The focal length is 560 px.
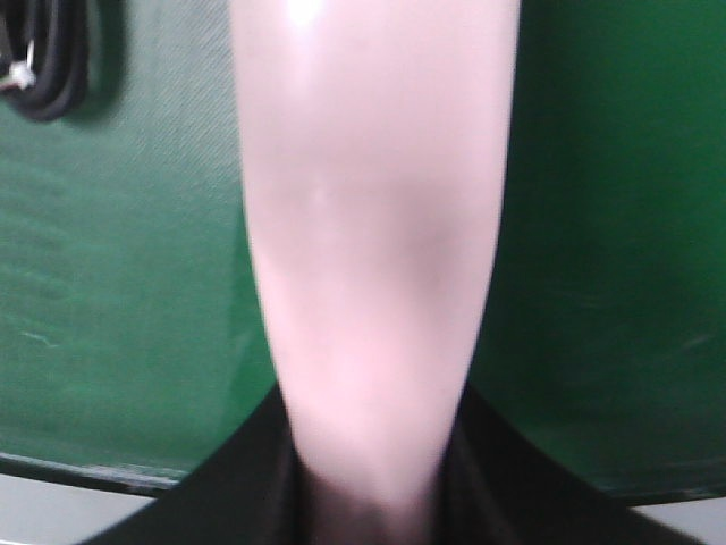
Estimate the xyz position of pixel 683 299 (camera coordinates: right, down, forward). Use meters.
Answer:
(0.113, 0.016, 0.200)

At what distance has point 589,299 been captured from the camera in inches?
8.03

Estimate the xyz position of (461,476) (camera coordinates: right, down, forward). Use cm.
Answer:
(1.3, 3.1, 7.8)

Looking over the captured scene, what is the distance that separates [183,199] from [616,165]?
0.147 metres

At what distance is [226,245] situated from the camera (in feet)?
0.649

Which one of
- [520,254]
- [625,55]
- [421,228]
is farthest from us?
[520,254]

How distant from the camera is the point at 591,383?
0.214m

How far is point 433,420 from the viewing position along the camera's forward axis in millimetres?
93

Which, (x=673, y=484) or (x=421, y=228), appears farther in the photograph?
(x=673, y=484)

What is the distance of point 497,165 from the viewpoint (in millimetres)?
84

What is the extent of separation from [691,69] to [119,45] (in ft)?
0.591

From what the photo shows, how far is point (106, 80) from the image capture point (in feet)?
0.603

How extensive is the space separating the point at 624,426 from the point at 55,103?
0.228 meters

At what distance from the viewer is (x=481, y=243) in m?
0.087

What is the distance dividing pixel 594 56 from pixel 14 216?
205 millimetres

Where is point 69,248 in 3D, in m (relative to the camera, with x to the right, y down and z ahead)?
(-0.106, -0.002, 0.202)

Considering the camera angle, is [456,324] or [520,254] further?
[520,254]

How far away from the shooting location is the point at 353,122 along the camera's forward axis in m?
0.074

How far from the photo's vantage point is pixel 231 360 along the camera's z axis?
210mm

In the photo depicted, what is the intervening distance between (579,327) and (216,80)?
154 mm

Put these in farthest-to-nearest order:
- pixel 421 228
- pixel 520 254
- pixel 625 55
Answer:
pixel 520 254 → pixel 625 55 → pixel 421 228

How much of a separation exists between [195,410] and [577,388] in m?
0.147

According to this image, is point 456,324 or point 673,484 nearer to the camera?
point 456,324
